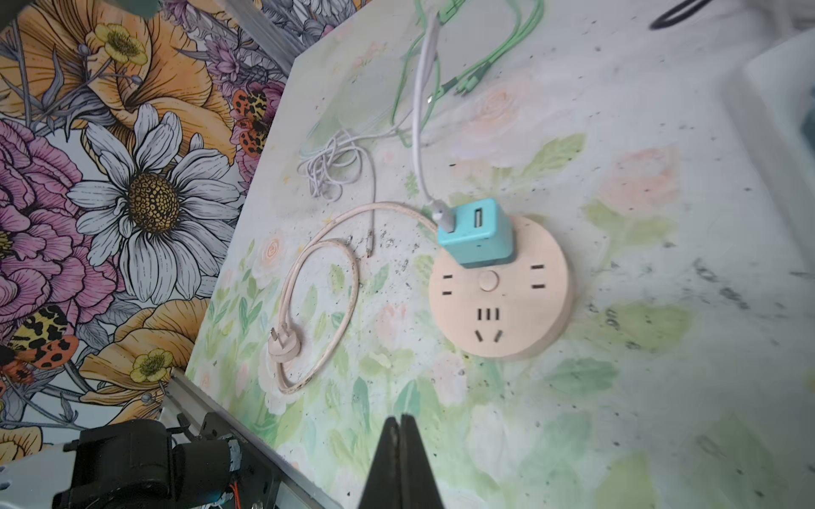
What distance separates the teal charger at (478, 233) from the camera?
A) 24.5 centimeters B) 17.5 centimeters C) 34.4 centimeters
B
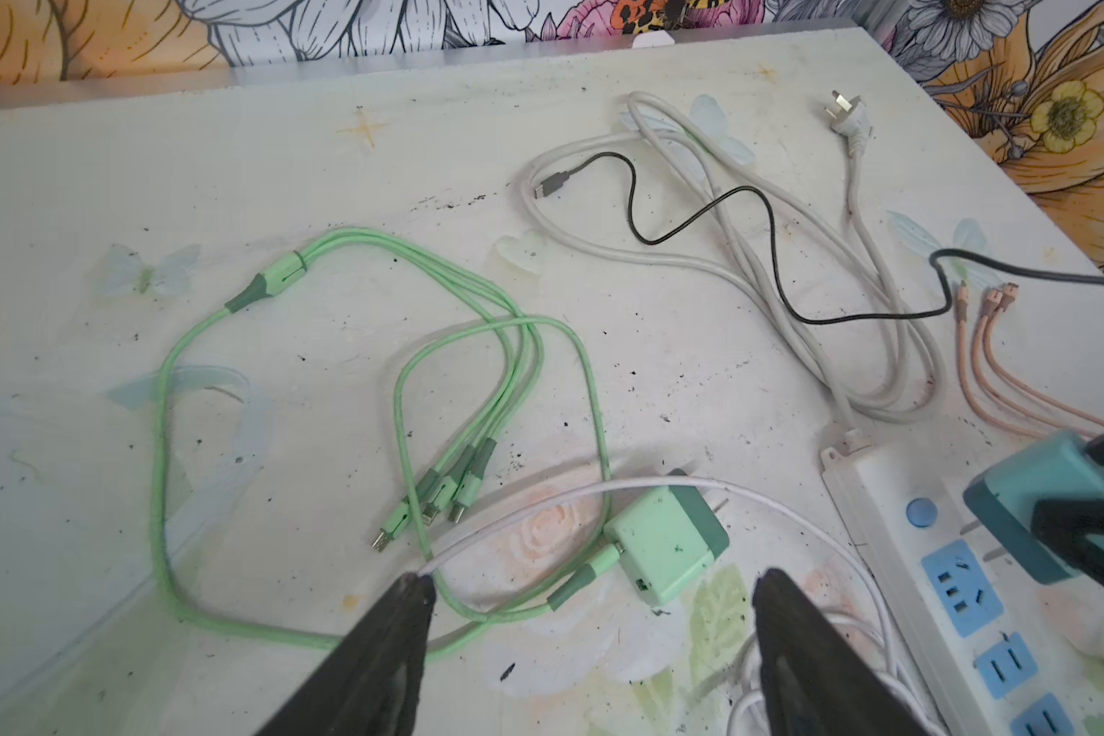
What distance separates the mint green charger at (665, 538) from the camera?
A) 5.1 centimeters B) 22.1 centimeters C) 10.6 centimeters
B
